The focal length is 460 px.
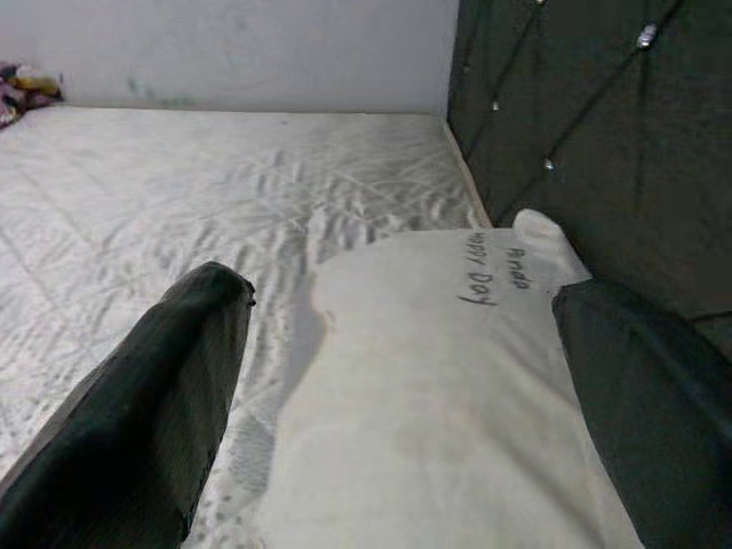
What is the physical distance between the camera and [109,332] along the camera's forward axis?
607 millimetres

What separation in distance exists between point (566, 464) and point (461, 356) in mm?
103

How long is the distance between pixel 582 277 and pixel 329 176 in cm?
61.2

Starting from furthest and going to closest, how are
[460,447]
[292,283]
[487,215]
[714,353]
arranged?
[487,215] > [292,283] > [460,447] > [714,353]

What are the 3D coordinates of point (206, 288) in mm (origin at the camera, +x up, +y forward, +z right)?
(-3, 82, -29)

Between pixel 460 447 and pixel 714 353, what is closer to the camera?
pixel 714 353

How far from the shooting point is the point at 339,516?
0.906 ft

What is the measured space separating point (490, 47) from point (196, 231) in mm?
630

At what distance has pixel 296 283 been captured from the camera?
70.0 cm

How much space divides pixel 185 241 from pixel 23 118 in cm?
79.3

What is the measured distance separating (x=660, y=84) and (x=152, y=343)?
0.449 metres

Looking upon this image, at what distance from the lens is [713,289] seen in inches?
12.78

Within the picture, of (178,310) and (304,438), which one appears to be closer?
(178,310)

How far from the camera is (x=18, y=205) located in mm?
850

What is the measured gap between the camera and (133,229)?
0.796m

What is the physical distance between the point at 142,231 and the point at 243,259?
0.658ft

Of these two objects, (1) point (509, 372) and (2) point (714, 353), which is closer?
(2) point (714, 353)

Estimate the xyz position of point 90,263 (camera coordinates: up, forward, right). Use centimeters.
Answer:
(1.3, 71.9, -43.5)

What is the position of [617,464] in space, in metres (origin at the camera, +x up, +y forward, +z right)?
(-0.034, 0.081, 0.044)

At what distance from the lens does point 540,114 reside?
0.620m

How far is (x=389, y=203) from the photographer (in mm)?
888

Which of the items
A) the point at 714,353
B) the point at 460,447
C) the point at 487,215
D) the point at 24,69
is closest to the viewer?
the point at 714,353

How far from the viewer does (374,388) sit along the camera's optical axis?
33.8cm
